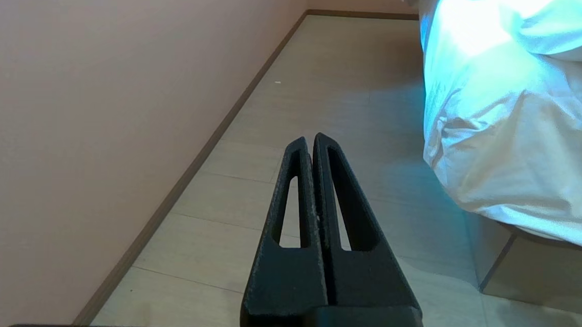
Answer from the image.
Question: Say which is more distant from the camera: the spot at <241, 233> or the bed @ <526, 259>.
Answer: spot at <241, 233>

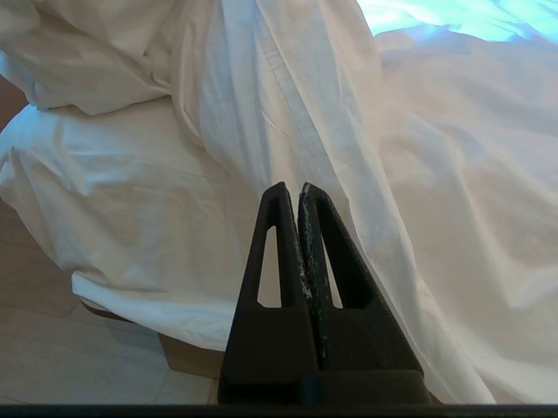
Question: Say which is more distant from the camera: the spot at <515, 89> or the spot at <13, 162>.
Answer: spot at <13, 162>

